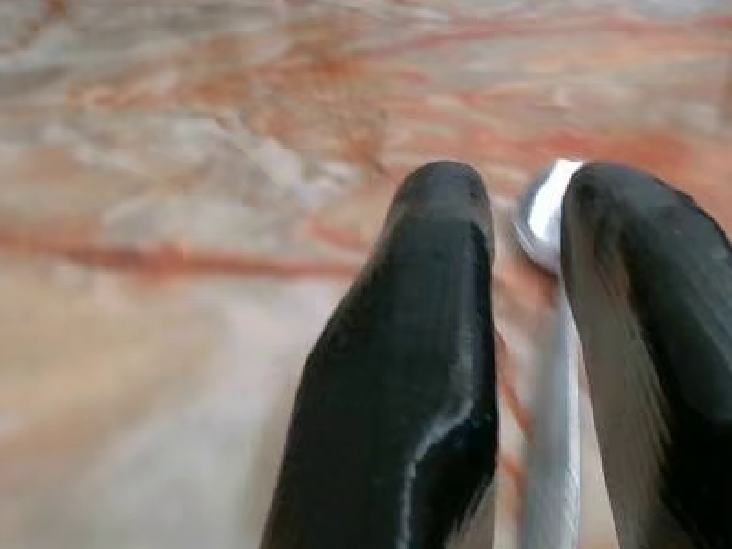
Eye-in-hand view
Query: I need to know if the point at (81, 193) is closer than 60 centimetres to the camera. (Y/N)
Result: Y
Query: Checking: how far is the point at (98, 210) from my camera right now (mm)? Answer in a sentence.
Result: The camera is separated from the point at (98, 210) by 309 millimetres.
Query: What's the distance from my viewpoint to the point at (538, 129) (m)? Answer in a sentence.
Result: From where the picture was taken, the point at (538, 129) is about 0.35 metres away.
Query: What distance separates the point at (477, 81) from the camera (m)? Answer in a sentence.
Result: In this image, the depth of the point at (477, 81) is roughly 0.42 metres.
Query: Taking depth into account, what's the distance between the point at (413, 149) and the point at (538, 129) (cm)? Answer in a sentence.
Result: Taking depth into account, the point at (413, 149) and the point at (538, 129) are 6 centimetres apart.
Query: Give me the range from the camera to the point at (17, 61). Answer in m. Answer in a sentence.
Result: The point at (17, 61) lies at roughly 0.50 metres from the camera.
